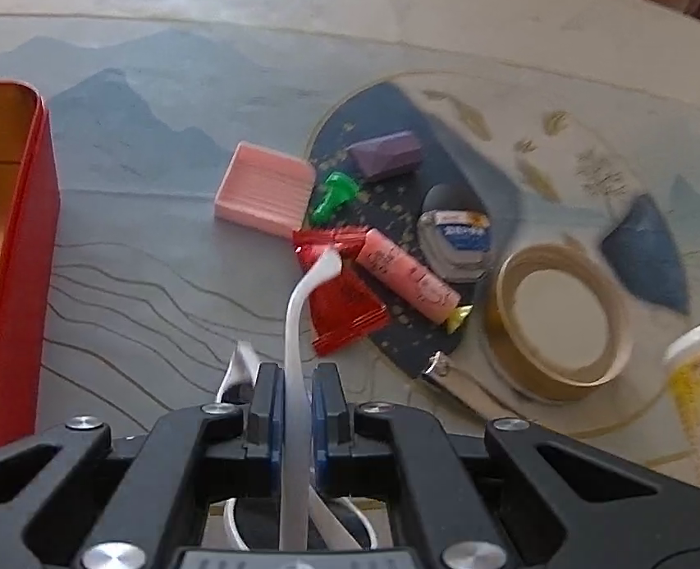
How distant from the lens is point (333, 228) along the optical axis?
29.6 cm

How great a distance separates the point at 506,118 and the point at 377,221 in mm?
137

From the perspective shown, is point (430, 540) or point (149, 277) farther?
point (149, 277)

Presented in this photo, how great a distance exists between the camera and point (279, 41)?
1.194 feet

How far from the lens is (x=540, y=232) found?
0.333 metres

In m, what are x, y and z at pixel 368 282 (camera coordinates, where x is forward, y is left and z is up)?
(0.283, -0.008, 0.001)

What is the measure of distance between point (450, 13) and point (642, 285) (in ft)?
0.818

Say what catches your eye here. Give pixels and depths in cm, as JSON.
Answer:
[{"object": "red tin box", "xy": [24, 259], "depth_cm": 19.4}, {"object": "pink tube", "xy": [405, 272], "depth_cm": 27.6}, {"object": "green clip", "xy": [333, 195], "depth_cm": 29.7}, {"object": "round tin", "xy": [542, 378], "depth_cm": 26.2}]

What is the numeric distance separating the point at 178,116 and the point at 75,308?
0.409ft

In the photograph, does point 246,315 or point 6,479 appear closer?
point 6,479

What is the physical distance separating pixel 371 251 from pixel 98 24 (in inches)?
8.89

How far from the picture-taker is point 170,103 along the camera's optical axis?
1.025 ft

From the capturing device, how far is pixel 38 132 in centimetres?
20.7

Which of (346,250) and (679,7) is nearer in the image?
(346,250)

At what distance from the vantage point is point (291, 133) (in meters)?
0.324

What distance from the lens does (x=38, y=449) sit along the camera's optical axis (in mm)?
88

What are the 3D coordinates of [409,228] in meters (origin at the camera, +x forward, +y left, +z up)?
(0.310, -0.030, 0.028)

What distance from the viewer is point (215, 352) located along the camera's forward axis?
0.247 metres
